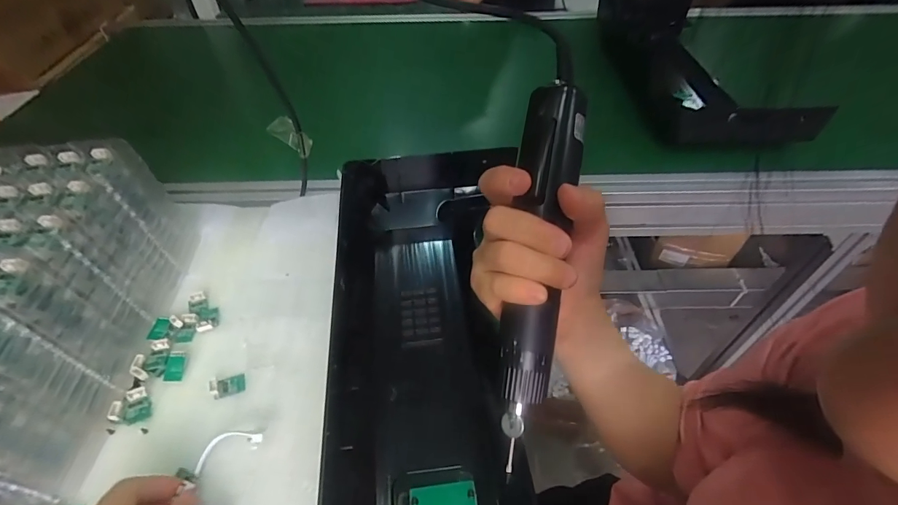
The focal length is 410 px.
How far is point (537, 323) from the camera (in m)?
0.233
